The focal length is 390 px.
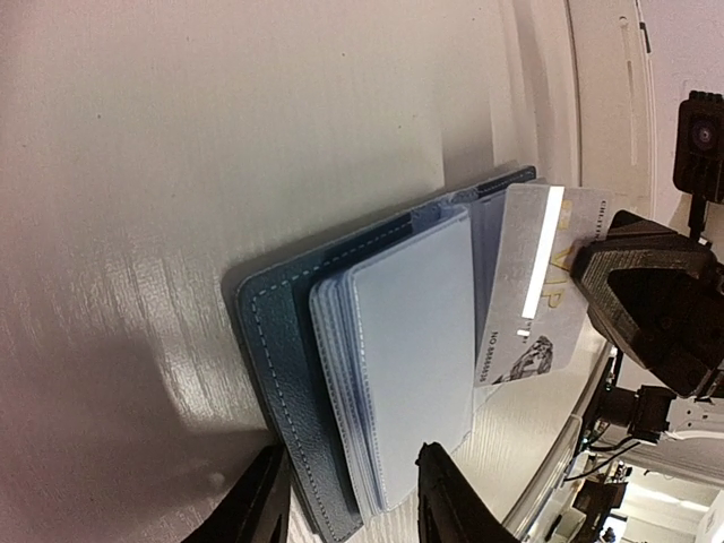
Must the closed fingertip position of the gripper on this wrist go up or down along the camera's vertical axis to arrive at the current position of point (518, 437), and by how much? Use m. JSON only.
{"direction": "down", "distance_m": 0.079}

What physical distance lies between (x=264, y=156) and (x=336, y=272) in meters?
0.032

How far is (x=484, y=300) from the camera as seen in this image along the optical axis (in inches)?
5.48

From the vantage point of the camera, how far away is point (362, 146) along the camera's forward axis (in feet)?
0.333

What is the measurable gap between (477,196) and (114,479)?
0.459 feet

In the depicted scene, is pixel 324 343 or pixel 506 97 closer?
pixel 324 343

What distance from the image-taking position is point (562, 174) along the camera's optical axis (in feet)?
0.771

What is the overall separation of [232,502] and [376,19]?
0.418 feet

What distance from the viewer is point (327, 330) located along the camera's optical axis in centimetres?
8.9

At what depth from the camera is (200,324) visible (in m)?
0.076

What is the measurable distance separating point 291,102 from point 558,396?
1.212ft

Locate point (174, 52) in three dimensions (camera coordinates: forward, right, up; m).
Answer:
(0.063, -0.035, 0.042)

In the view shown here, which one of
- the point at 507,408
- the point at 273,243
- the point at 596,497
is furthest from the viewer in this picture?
the point at 596,497

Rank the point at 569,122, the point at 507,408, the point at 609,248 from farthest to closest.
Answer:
the point at 569,122, the point at 507,408, the point at 609,248

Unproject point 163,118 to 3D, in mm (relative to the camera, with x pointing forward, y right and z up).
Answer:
(64, -36, 28)

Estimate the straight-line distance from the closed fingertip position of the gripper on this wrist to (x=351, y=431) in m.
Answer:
0.010

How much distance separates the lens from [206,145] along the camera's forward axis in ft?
0.235

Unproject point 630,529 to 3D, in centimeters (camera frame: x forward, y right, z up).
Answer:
(324.8, 362.4, -343.7)

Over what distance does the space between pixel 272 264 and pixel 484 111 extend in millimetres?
114

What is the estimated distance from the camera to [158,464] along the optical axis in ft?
0.235

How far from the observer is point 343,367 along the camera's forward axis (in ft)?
0.308

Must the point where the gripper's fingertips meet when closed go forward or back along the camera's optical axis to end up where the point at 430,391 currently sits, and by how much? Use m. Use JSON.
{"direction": "forward", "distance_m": 0.027}

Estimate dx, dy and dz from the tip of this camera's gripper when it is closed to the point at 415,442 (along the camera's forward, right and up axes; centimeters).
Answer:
(2.8, 2.2, -0.8)

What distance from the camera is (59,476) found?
0.055 m

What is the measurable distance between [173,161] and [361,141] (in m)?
0.052

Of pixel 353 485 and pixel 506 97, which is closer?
pixel 353 485
